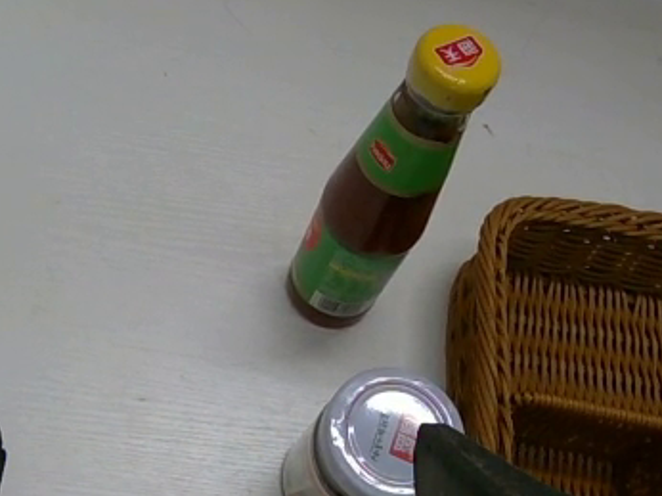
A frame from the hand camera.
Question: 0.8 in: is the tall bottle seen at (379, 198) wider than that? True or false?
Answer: true

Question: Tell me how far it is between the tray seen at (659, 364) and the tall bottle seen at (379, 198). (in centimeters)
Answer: ~24.1 cm

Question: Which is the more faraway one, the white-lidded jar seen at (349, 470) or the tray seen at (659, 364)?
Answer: the tray

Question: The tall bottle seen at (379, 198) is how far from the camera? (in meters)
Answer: ~0.331 m

